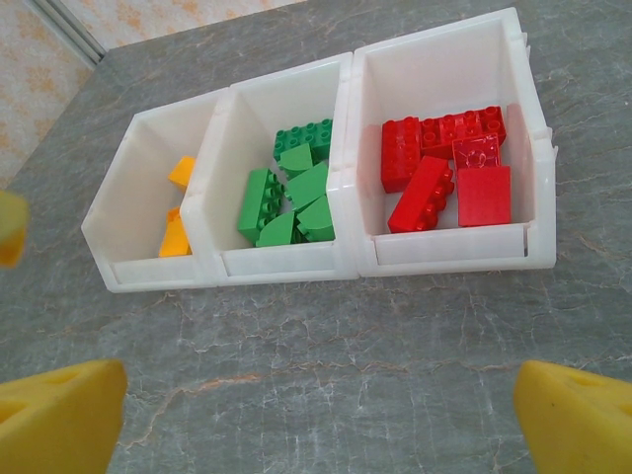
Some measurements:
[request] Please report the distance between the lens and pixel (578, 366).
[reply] 0.22 m
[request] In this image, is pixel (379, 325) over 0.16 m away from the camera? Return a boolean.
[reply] True
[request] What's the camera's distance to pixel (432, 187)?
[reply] 0.27 m
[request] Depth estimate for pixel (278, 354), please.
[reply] 0.29 m
